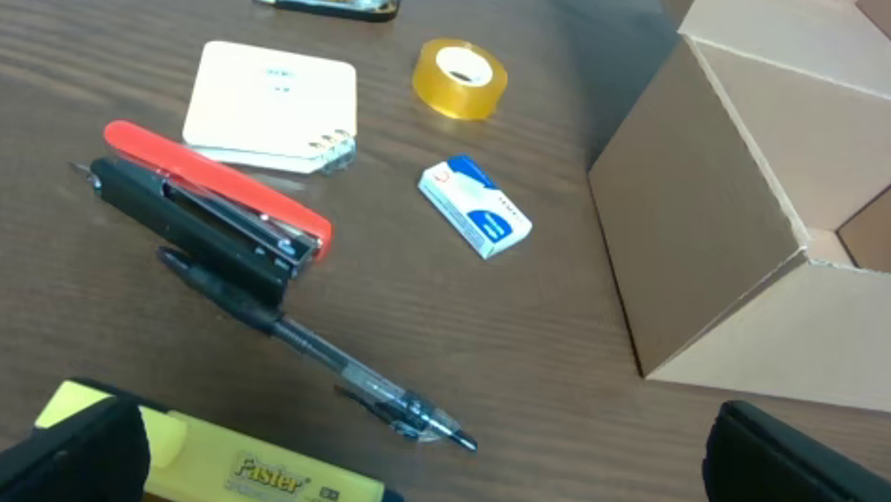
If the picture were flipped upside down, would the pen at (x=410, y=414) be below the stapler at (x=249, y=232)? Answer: no
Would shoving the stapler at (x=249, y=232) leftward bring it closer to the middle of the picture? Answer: no
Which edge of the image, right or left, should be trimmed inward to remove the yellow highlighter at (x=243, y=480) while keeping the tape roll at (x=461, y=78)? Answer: left
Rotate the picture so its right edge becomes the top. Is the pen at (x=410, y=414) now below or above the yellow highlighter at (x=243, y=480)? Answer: above
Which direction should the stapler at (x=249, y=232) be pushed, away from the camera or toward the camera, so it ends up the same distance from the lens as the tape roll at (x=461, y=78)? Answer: away from the camera
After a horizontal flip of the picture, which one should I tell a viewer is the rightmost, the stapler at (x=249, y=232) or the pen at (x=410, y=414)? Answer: the stapler
